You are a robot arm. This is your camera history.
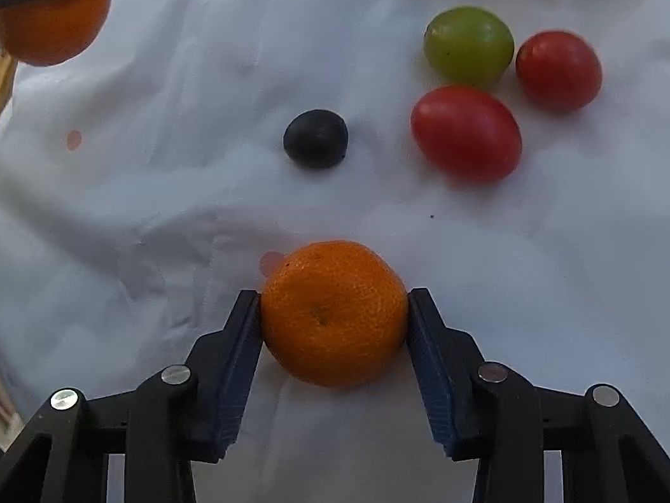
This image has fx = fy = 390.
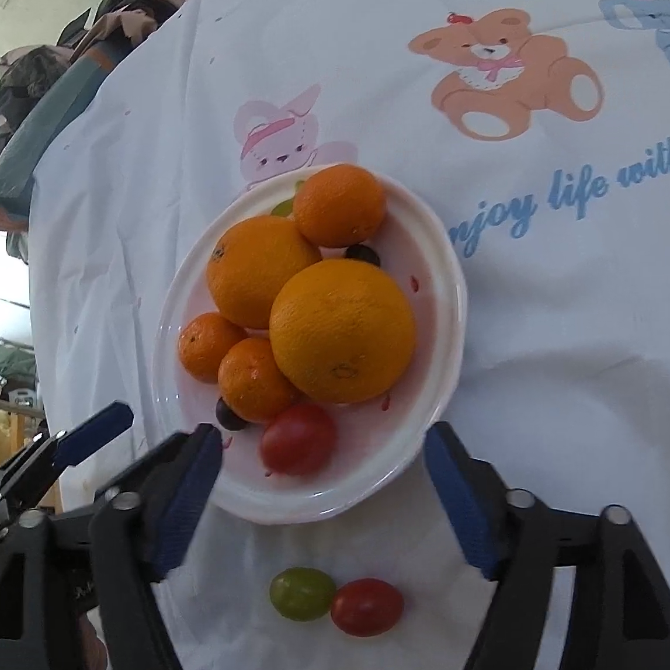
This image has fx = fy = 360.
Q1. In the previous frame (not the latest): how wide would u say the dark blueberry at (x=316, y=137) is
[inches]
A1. approx. 1.0 inches

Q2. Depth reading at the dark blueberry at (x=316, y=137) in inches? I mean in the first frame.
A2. approx. 5.5 inches

